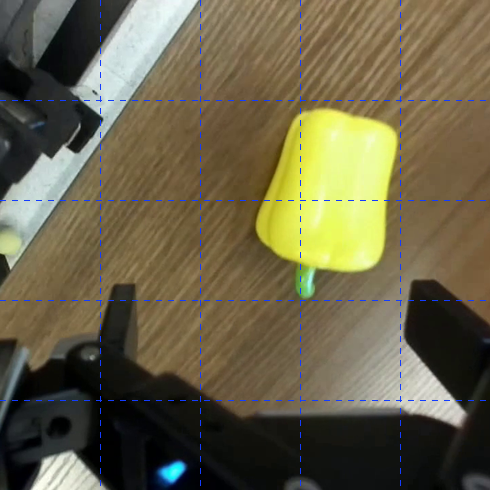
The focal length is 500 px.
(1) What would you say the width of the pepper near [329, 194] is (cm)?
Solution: That'd be about 5.0 centimetres.
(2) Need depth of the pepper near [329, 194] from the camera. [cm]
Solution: Estimated at 19.2 centimetres.
